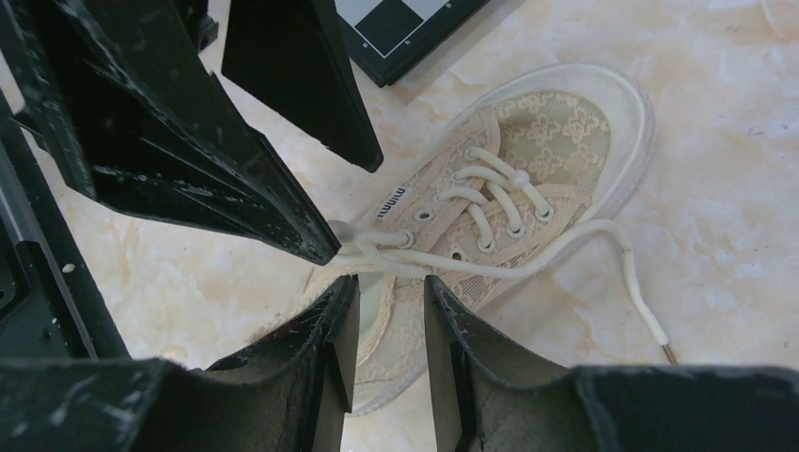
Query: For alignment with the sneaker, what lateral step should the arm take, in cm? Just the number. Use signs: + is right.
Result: +6.2
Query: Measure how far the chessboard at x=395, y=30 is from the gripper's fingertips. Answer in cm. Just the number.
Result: 19.4
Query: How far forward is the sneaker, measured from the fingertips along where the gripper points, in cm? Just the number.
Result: 6.1
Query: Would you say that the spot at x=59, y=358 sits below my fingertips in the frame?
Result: yes
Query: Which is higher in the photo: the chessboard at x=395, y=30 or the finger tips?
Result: the chessboard at x=395, y=30
